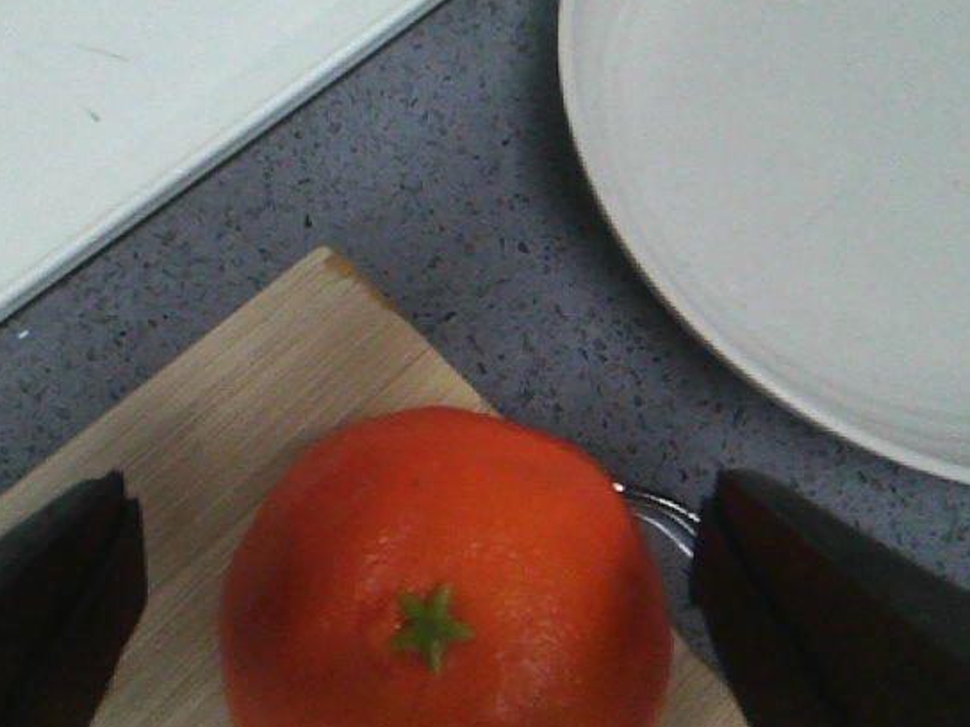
<question>What is the Euclidean distance from the gripper fingertips to the wooden cutting board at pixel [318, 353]?
A. 0.07 m
B. 0.04 m</question>
<answer>A. 0.07 m</answer>
<question>depth of the plate at pixel [778, 98]
A. 0.13 m
B. 0.23 m</question>
<answer>B. 0.23 m</answer>
<question>How far left or right should I steer the arm to line up with the plate at pixel [778, 98]?
A. right by 0.09 m
B. left by 0.09 m</question>
<answer>A. right by 0.09 m</answer>
